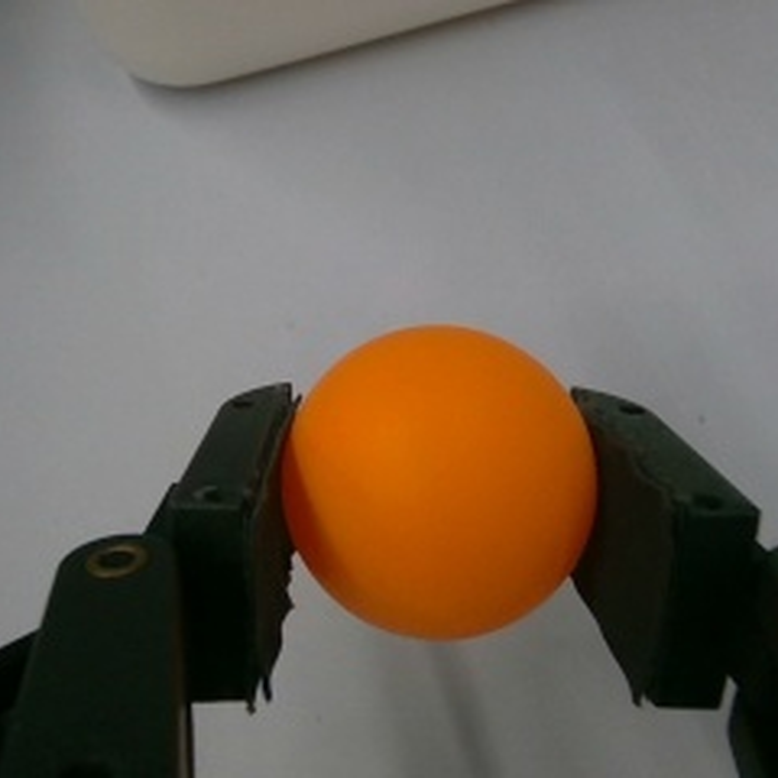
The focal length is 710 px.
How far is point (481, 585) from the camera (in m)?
0.068
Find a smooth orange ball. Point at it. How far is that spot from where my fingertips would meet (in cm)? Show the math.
Where the fingertips would meet: pixel (414, 430), depth ≈ 11.2 cm
Smooth orange ball: pixel (439, 455), depth ≈ 6.6 cm
Ahead = object depth − fingertip depth = 6.6 − 11.2 = -4.6 cm
Right of the fingertips ≈ -0.1 cm
Down from the fingertips ≈ 0.0 cm
Total distance = √(ahead² + right² + down²) = √((-4.6)² + (-0.1)² + 0.0²) = 4.6 cm
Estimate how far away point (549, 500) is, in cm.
6.9
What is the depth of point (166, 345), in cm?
18.8
